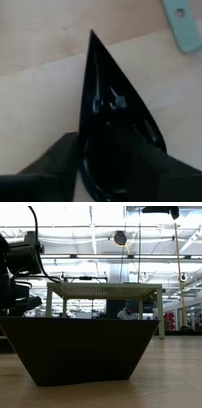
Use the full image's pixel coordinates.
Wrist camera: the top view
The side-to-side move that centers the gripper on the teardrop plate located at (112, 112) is 0.4 inches right.
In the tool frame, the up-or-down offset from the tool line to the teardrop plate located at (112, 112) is 0.6 inches up.
